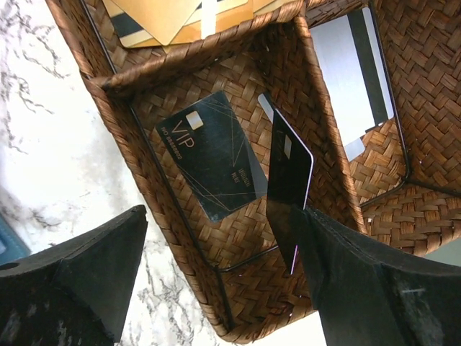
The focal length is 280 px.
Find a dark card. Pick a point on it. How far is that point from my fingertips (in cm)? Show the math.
Where the fingertips would meet: pixel (221, 212), depth ≈ 14.9 cm
Dark card: pixel (204, 137), depth ≈ 20.3 cm
Forward = object depth − fingertip depth = 20.3 − 14.9 = 5.4 cm
Right of the fingertips ≈ -1.5 cm
Down from the fingertips ≈ -4.7 cm
Straight-line distance = √(forward² + right² + down²) = √(5.4² + (-1.5)² + (-4.7)²) = 7.3 cm
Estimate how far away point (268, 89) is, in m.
0.204
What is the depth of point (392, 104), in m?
0.226
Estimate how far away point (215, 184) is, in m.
0.212
